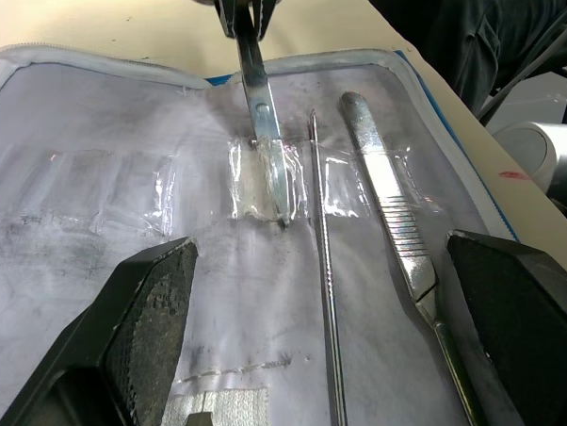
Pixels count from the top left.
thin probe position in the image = column 324, row 266
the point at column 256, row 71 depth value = 5.5 inches
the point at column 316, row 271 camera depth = 4.0 inches
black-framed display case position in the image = no black-framed display case in this image
